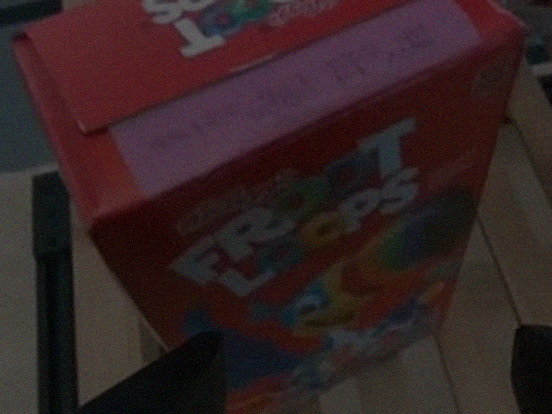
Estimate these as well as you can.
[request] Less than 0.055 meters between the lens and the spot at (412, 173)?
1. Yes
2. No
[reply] 2. No
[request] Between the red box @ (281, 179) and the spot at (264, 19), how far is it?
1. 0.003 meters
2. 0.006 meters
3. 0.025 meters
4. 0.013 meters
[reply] 3. 0.025 meters
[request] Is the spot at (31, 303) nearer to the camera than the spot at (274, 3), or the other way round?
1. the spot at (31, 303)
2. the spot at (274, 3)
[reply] 2. the spot at (274, 3)
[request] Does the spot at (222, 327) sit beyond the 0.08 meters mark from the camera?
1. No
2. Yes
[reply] 2. Yes
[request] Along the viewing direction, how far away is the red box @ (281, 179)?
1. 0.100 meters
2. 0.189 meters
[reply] 1. 0.100 meters
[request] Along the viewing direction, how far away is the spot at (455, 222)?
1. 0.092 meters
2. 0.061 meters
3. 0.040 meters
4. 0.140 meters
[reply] 4. 0.140 meters
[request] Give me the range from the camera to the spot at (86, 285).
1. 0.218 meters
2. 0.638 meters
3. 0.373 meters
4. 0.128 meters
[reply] 1. 0.218 meters
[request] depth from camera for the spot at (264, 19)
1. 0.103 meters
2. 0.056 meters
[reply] 1. 0.103 meters
